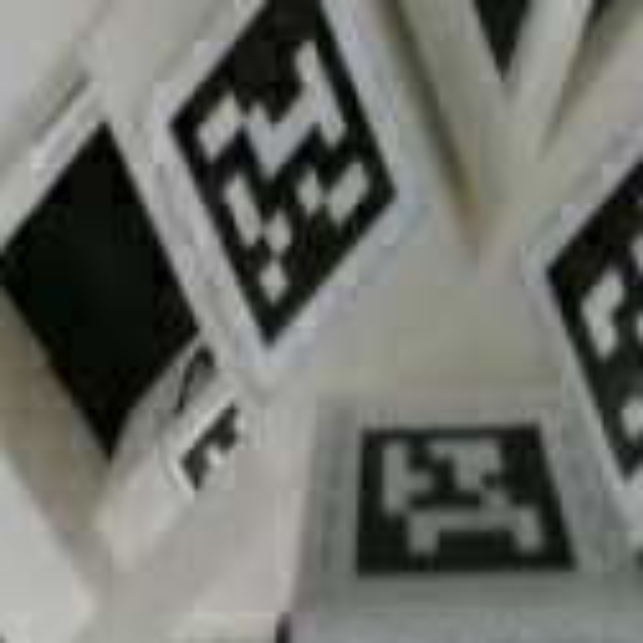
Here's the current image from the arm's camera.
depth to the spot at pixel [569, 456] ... 0.081m
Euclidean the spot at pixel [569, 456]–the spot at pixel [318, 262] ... 0.041m
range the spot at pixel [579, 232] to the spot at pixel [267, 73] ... 0.043m
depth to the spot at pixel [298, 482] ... 0.115m
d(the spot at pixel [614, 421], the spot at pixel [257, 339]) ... 0.050m
